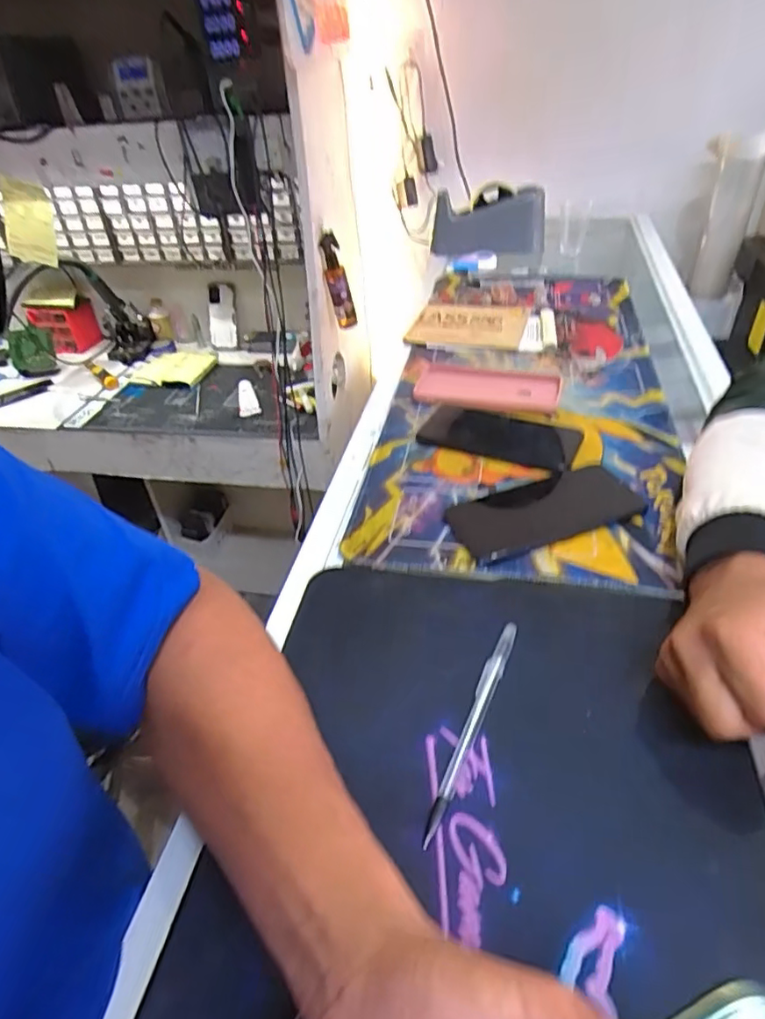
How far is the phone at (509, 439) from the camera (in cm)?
61.6
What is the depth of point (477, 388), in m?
0.685
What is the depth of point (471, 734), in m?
0.360
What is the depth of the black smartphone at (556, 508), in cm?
52.4
